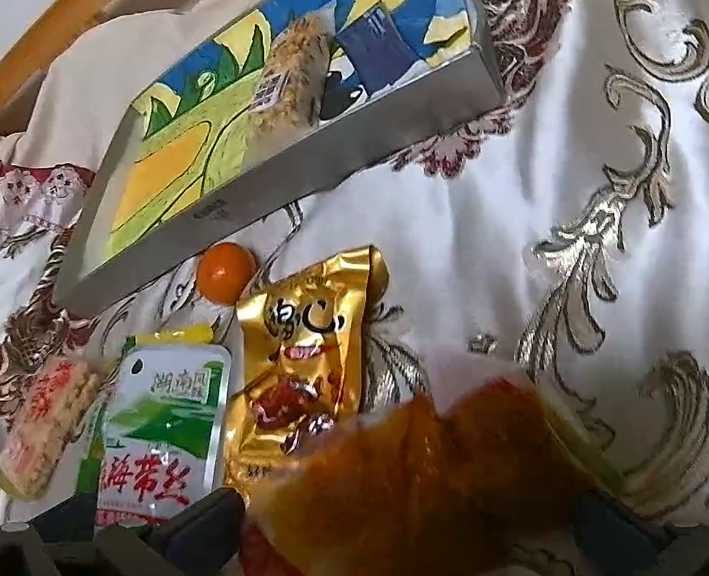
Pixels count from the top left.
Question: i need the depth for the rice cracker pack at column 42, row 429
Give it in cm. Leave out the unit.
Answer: 30.1

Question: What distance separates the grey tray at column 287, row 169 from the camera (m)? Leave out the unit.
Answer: 0.276

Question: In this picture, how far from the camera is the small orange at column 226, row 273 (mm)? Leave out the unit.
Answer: 281

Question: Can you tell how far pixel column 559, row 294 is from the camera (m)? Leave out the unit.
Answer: 0.172

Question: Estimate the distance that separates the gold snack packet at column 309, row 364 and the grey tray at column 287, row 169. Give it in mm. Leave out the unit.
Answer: 120

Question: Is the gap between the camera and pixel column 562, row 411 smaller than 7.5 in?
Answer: yes

